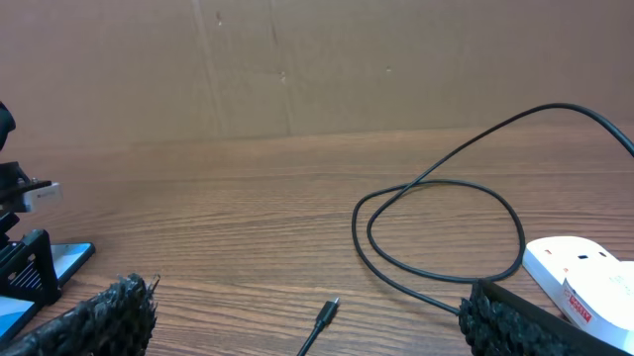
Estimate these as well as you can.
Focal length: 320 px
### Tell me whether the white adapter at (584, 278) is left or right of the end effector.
right

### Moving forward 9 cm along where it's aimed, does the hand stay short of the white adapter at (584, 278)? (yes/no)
yes

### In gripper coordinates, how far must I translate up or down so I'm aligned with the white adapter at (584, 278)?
10.0 cm down

